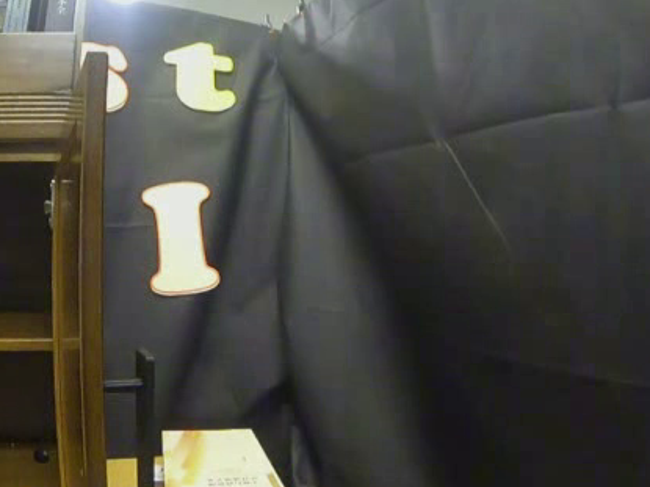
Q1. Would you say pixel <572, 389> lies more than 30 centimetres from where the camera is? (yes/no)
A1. yes

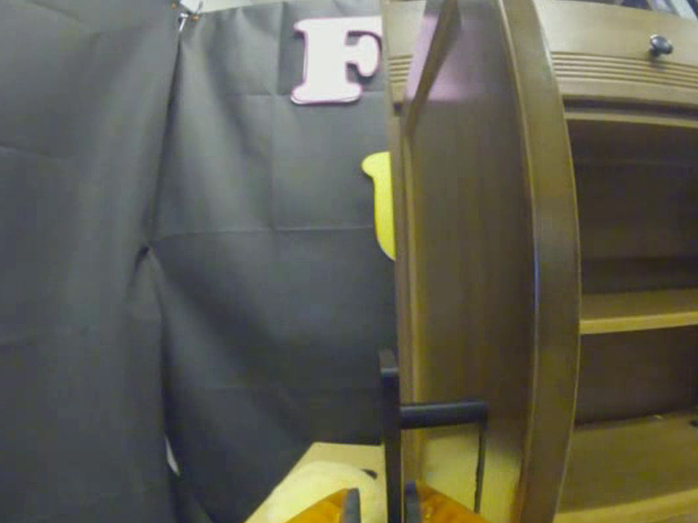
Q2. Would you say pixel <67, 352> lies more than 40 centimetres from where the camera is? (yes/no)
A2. yes

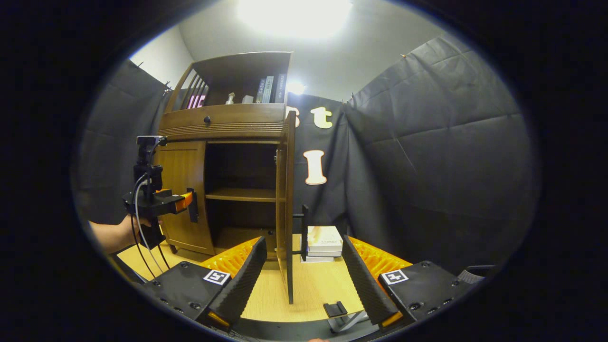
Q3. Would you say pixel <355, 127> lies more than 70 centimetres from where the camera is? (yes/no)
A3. yes

